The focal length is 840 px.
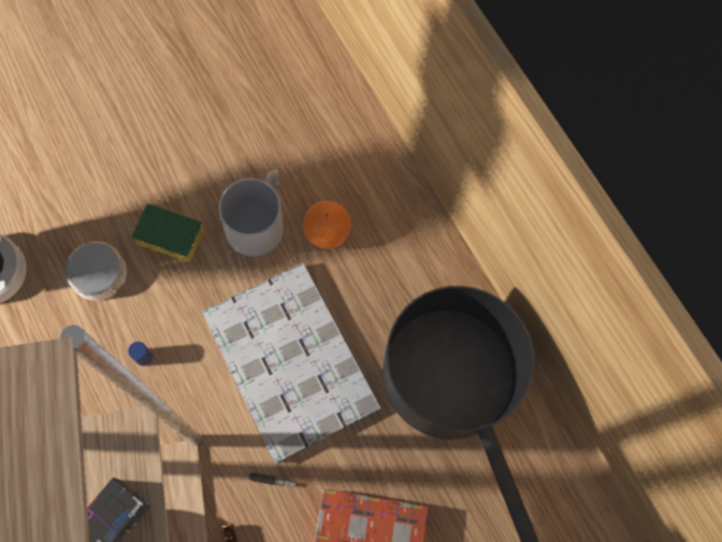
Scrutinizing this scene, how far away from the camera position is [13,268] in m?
1.226

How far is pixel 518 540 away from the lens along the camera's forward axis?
117.4 centimetres

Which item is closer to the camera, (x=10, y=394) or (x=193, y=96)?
(x=10, y=394)

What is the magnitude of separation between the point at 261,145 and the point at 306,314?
0.295 metres

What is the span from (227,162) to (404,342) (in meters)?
0.401

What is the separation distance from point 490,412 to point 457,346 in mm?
106

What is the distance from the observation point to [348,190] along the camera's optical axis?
4.348 feet

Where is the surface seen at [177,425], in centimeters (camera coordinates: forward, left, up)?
(99.7, 21.9, -18.4)

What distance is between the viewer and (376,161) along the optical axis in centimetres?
134.3

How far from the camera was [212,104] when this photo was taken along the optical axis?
1.362m

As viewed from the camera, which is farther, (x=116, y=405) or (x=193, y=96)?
(x=193, y=96)

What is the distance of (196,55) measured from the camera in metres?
1.389

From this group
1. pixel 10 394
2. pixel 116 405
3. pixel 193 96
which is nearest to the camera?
pixel 10 394

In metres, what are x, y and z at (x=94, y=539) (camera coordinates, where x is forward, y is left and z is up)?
(0.810, 0.260, -0.261)

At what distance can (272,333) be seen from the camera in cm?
123.0

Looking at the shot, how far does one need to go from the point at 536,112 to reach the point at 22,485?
63.2 centimetres

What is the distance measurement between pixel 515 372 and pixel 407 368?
15.5 cm

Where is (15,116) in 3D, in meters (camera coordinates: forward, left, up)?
(1.340, 0.558, 0.249)

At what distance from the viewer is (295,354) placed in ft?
4.010

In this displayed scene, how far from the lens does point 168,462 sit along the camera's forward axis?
3.853 ft

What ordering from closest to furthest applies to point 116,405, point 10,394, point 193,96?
1. point 10,394
2. point 116,405
3. point 193,96

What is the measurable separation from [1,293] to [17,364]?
693 millimetres
